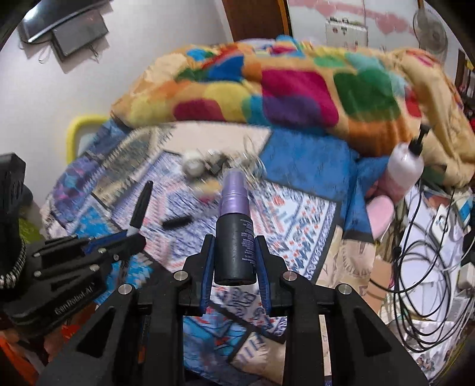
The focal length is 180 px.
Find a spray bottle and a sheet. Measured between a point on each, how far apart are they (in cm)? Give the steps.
Spray bottle: at (236, 232), depth ≈ 11.2 cm
Sheet: at (297, 214), depth ≈ 21.1 cm
Gap across the image ≈ 7.6 cm
Depth gap = 21.1 - 11.2 = 9.9 cm
Straight-line distance = √(gap across the image² + depth gap²) = √(7.6² + 9.9²) = 12.5 cm
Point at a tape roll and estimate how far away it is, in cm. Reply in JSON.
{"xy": [193, 166], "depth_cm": 26.8}
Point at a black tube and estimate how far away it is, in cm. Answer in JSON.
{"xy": [177, 222], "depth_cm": 24.4}
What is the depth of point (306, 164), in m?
0.247
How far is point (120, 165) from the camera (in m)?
0.378
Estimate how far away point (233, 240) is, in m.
0.109
